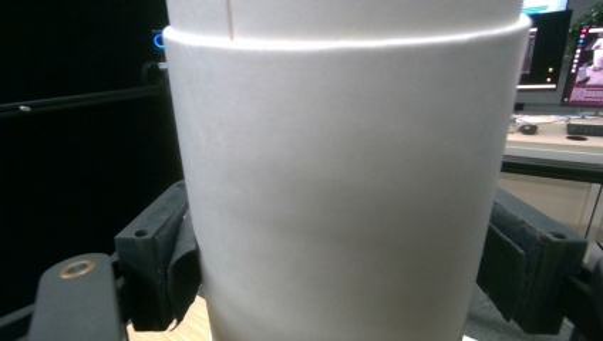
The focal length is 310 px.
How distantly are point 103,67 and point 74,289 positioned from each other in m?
1.361

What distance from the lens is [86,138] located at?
1.110 metres

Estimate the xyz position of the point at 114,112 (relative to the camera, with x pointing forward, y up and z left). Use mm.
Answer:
(1190, 223, 722)

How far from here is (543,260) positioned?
6.4 centimetres

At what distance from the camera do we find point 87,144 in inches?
43.98

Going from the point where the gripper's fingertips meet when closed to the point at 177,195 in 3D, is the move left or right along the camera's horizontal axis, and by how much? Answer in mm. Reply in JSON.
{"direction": "left", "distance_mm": 42}

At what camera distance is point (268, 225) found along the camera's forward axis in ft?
0.171

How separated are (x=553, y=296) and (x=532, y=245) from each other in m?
0.012

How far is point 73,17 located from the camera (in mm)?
1049

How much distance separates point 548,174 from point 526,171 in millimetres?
54

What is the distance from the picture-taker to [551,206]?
1.316 m

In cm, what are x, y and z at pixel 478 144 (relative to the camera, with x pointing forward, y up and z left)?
(5.0, 0.4, -2.9)

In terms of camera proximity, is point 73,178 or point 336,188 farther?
point 73,178

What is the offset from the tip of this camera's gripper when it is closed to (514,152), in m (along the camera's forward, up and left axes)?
(1.142, 0.079, -0.862)

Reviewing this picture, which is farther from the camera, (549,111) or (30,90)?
(549,111)

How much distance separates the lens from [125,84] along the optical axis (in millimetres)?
1231

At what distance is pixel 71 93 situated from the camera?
1.073 metres

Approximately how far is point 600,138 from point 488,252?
1747 mm

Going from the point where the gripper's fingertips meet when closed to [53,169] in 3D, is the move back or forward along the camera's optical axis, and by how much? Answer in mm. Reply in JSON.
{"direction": "forward", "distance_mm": 920}

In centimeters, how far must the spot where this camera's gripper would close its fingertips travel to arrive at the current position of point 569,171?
112.1

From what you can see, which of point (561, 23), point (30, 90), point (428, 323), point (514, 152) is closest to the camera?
point (428, 323)

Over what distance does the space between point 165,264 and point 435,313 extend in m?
0.057

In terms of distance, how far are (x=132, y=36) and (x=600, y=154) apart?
1.856 metres

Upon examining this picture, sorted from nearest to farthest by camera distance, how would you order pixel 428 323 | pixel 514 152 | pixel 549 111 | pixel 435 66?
pixel 435 66, pixel 428 323, pixel 514 152, pixel 549 111

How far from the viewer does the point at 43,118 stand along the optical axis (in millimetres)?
1000

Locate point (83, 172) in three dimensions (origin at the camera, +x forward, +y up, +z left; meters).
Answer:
(1.112, -0.008, 0.789)

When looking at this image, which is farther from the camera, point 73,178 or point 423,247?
point 73,178
